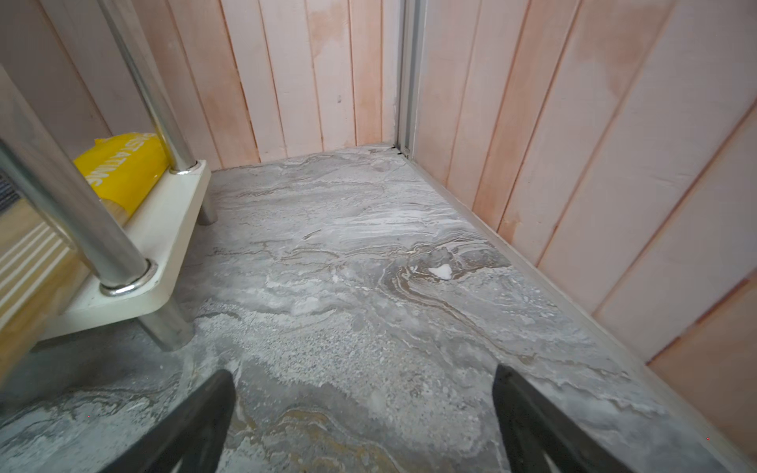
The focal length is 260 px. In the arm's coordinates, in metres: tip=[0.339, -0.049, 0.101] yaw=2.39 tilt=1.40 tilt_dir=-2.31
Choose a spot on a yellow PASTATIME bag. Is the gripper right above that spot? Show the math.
Yellow PASTATIME bag: pixel (122, 166)
Where the gripper would land: (374, 471)
Gap right in the picture ~ -0.225 m
Gap up in the picture ~ 0.181 m
Picture right, in the arm's axes = (cos(yaw), sin(yaw)) = (cos(2.39), sin(2.39)) = (-0.731, 0.683)
Picture up, in the arm's axes = (-sin(yaw), cos(yaw)) = (-0.683, -0.731)
Move = gap right * picture right + gap up * picture up = -0.225 * (-0.731, 0.683) + 0.181 * (-0.683, -0.731) = (0.041, -0.286) m
New position = tip + move = (0.339, -0.049) + (0.041, -0.286) = (0.380, -0.335) m
Length of the move = sqrt(0.041**2 + (-0.286)**2) = 0.289 m
Lined up (within 0.02 m)? 0.289 >= 0.02, so no
